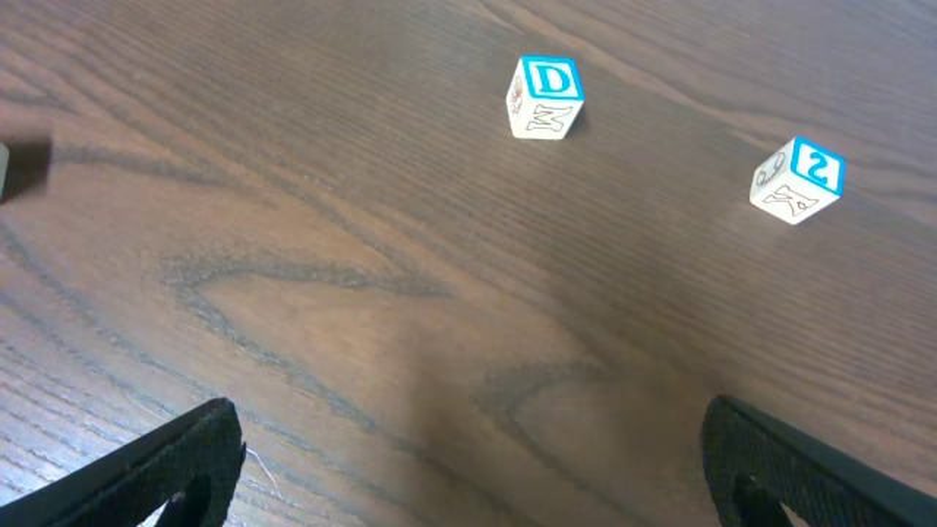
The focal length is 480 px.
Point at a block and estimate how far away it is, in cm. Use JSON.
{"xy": [545, 101], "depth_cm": 23.5}
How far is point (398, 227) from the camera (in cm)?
22.2
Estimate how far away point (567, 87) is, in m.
0.239
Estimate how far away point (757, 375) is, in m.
0.223
